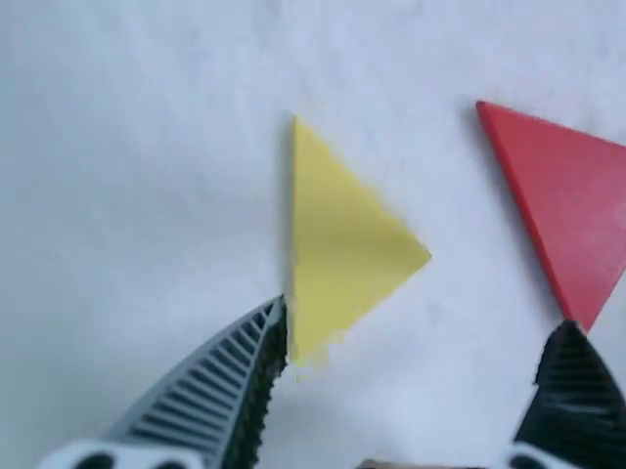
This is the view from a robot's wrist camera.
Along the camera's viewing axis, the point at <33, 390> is 184 millimeters out.
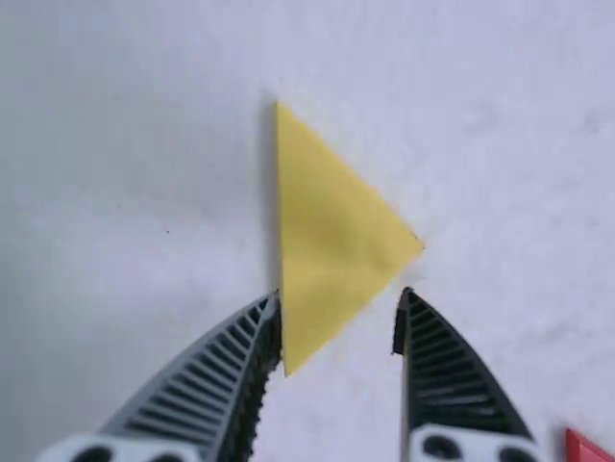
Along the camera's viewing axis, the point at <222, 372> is 94 millimeters out.
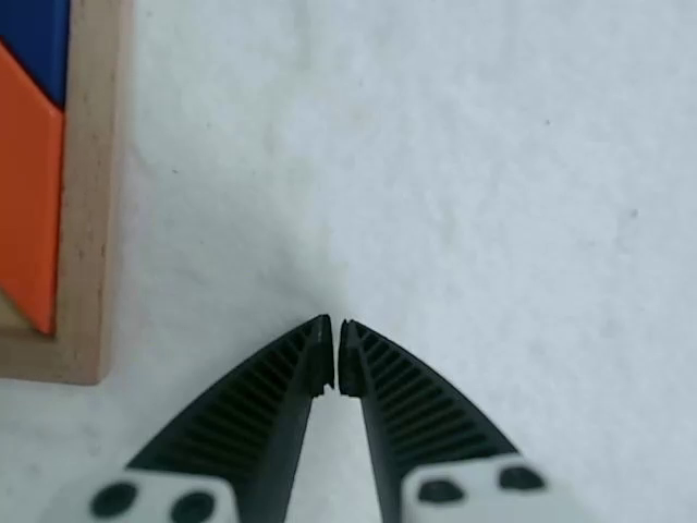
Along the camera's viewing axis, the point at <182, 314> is 125 millimeters out.
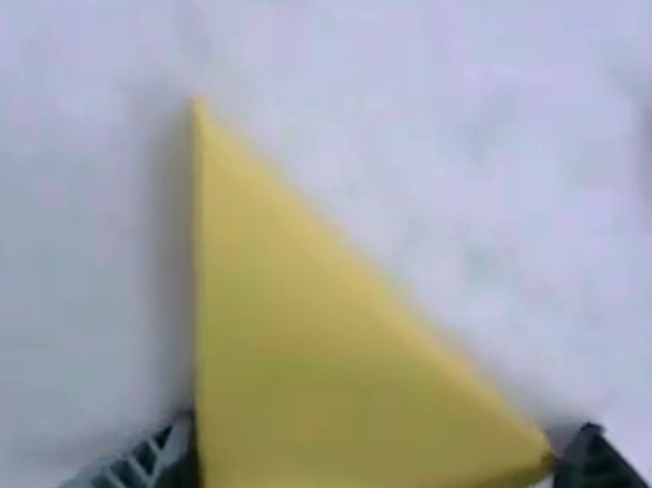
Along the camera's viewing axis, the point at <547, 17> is 92 millimeters out.
